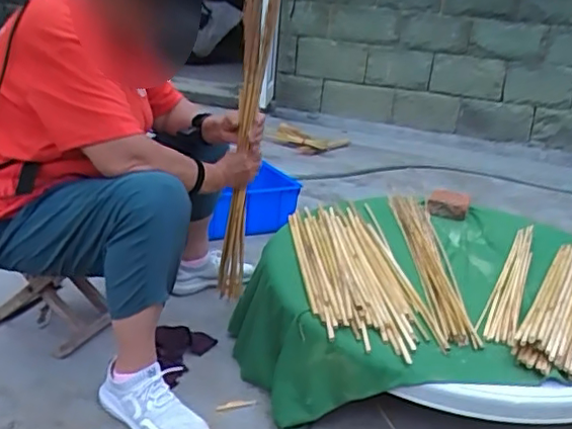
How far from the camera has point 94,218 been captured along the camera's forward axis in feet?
3.648

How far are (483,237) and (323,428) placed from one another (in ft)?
2.405

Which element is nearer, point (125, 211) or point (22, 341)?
point (125, 211)

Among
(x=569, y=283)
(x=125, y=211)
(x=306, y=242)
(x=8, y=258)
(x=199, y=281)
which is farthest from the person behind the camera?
(x=199, y=281)

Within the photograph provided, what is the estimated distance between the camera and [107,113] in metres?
1.113

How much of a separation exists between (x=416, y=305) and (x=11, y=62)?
3.061 feet

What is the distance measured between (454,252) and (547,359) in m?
0.499

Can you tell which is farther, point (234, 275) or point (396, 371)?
point (234, 275)

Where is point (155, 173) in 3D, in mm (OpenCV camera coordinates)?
(-236, -74, 1108)

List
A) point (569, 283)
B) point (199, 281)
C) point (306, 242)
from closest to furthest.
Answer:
1. point (569, 283)
2. point (306, 242)
3. point (199, 281)

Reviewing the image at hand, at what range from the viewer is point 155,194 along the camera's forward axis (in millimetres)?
1109

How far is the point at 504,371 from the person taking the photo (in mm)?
1122

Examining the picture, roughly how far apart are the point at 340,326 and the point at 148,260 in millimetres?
394

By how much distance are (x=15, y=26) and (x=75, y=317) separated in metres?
0.670

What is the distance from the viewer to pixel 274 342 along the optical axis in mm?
1292

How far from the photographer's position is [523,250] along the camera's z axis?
1543 millimetres

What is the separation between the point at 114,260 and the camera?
43.51 inches

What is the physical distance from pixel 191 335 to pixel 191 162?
1.511ft

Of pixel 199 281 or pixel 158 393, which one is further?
pixel 199 281

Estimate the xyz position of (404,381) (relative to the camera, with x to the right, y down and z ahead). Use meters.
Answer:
(0.212, 0.299, 1.090)

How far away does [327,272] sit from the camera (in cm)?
139.7

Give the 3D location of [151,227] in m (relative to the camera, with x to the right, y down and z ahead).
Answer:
(-0.244, 0.023, 1.111)

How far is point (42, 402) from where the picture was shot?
1254 mm
